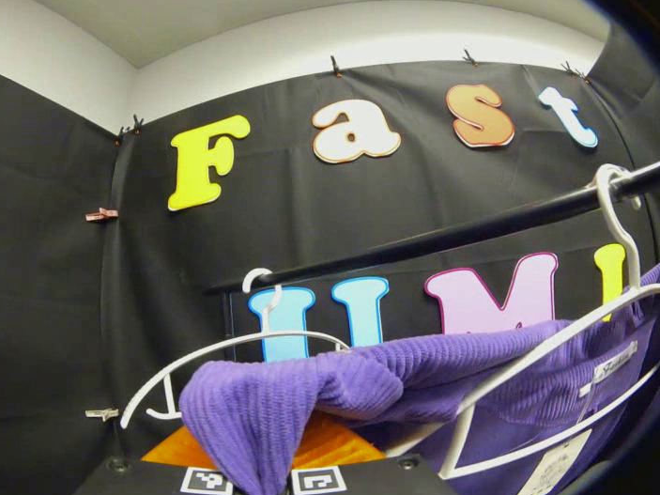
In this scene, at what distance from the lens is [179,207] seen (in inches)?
30.59

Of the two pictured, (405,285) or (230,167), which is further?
(230,167)

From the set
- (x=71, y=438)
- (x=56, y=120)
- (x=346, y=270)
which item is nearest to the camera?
(x=346, y=270)

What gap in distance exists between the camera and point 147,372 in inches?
26.16

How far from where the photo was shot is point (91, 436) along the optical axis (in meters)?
0.498

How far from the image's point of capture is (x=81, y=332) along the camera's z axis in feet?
2.033

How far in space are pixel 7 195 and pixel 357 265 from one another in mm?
906

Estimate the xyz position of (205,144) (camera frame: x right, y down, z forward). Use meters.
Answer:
(-0.376, -0.374, 0.830)

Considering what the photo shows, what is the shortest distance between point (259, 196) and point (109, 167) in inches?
26.97

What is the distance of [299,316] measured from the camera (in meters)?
0.640

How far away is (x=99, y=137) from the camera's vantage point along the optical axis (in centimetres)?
83.8

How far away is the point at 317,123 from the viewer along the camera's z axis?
780mm

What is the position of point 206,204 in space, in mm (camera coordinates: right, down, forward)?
(-336, -137, 765)

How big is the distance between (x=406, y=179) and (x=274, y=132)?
1.312ft

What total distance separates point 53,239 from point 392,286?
93.2cm

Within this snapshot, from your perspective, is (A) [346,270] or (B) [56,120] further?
(B) [56,120]

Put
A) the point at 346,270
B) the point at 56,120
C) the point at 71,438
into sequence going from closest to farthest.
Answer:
the point at 346,270, the point at 71,438, the point at 56,120

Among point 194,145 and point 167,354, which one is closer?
point 167,354

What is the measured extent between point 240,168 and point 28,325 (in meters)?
0.781

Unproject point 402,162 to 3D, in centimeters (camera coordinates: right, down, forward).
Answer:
(18.7, -23.5, 70.6)

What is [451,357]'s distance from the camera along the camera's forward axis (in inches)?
4.69

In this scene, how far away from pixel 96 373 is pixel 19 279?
1.316ft

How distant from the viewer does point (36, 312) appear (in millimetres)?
486
